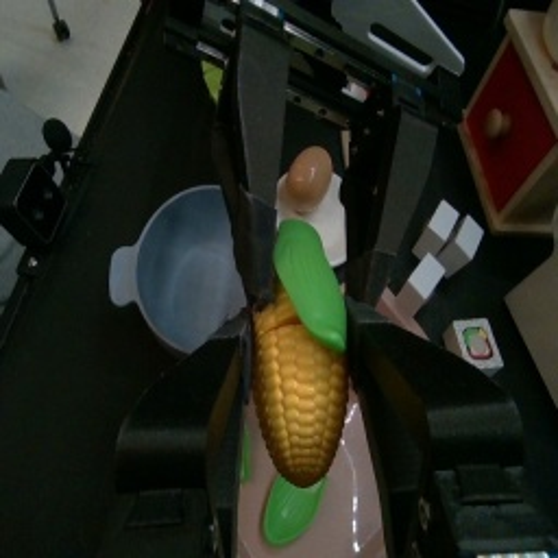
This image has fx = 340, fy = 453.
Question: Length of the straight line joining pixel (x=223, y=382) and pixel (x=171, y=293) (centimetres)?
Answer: 25.3 centimetres

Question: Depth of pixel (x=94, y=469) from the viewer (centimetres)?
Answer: 27.4 centimetres

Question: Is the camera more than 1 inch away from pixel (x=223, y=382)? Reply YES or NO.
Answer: YES

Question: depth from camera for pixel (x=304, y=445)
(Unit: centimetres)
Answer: 10.8 centimetres

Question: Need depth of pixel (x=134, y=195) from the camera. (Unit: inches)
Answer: 15.5 inches

